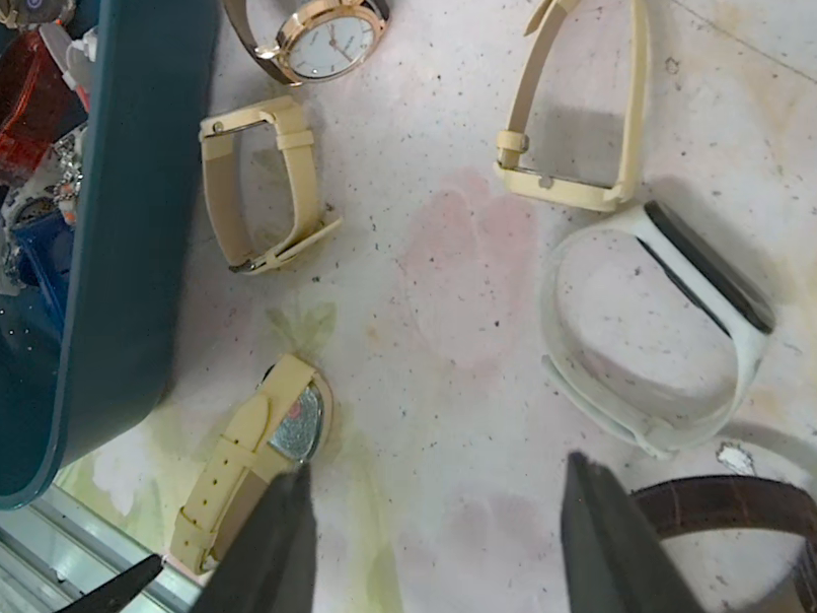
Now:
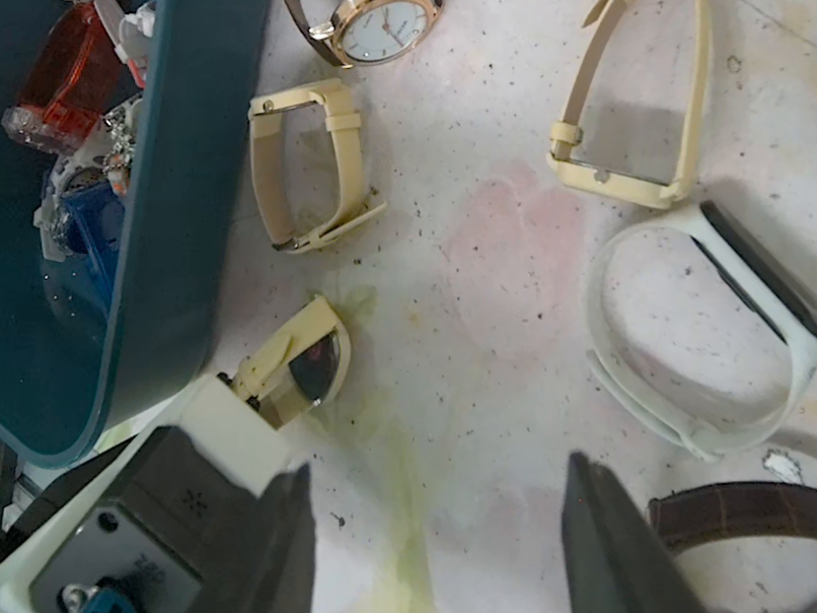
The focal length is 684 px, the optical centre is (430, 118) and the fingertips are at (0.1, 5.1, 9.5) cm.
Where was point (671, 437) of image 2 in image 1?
[626, 437]
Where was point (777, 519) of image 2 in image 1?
[730, 511]
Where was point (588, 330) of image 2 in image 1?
[543, 335]
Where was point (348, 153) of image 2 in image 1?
[301, 171]
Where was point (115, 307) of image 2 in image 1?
[67, 338]
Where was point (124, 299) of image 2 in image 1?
[76, 331]
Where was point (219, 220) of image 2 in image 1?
[175, 245]
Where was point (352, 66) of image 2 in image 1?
[301, 83]
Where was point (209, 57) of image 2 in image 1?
[157, 80]
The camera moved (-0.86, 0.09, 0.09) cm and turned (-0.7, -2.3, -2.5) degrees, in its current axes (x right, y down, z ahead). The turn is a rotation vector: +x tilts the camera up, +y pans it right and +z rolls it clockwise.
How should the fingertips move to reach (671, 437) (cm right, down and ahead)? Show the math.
Same point in image 1: (626, 437)
Lens distortion: small
Corrected for the turn = (626, 437) rotated by (0.7, 2.3, 2.5) degrees = (641, 440)
Parallax in x = 641 - 671 = -30 px
Pixels from centre = 641 - 430 = 211 px
Depth = (focal length * move right - pixels from centre * move ahead) / parallax = (684 * (-0.86) - 211 * 0.09) / (-30) = (-588.24 - 18.99) / (-30) = -607.23 / (-30) = 20.2 cm
Right of the camera ~ 7.1 cm
Down from the camera ~ 8.8 cm
From the fingertips = (right, down, depth) - fingertips = (7.1, 8.8, 20.2) - (0.1, 5.1, 9.5) = (7.0, 3.7, 10.7) cm
Would closing now pinch that exact spot? no
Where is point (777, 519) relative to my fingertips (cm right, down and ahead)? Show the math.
Same point in image 1: (730, 511)
Lens distortion: small
Corrected for the turn = (730, 511) rotated by (0.7, 2.3, 2.5) degrees = (743, 520)
Parallax in x = 743 - 777 = -34 px
Pixels from centre = 743 - 430 = 313 px
Depth = (focal length * move right - pixels from centre * move ahead) / parallax = (684 * (-0.86) - 313 * 0.09) / (-34) = (-588.24 - 28.17) / (-34) = -616.41 / (-34) = 18.1 cm
Right of the camera ~ 9.2 cm
Down from the camera ~ 9.9 cm
From the fingertips = (right, down, depth) - fingertips = (9.2, 9.9, 18.1) - (0.1, 5.1, 9.5) = (9.1, 4.8, 8.6) cm
Would closing now pinch that exact spot? no
